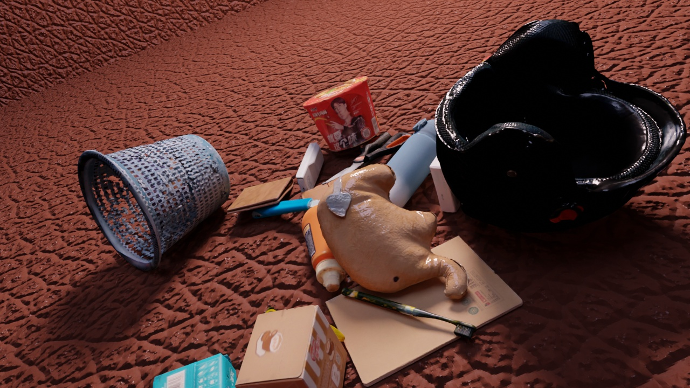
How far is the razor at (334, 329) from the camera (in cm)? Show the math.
Edge pixels: (268, 306), (344, 336)
True size across the line of sight ≈ 10.5 cm
Size in pixels = √((344 - 268)² + (336 - 306)²) = 82 px
Focal length ≈ 490 px
Distance = focal length · true size / size in pixels = 490 · 10.5 / 82 = 62.7 cm
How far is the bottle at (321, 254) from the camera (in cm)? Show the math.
Edge pixels: (305, 212), (337, 290)
True size across the line of sight ≈ 12.3 cm
Size in pixels = √((337 - 305)² + (290 - 212)²) = 84 px
Distance = focal length · true size / size in pixels = 490 · 12.3 / 84 = 71.8 cm
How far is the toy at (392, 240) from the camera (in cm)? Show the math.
Edge pixels: (378, 164), (451, 299)
True size across the line of sight ≈ 20.2 cm
Size in pixels = √((451 - 378)² + (299 - 164)²) = 153 px
Distance = focal length · true size / size in pixels = 490 · 20.2 / 153 = 64.7 cm
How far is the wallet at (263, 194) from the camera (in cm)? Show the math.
Edge pixels: (227, 213), (292, 176)
True size across the line of sight ≈ 13.8 cm
Size in pixels = √((292 - 227)² + (213 - 176)²) = 75 px
Distance = focal length · true size / size in pixels = 490 · 13.8 / 75 = 90.2 cm
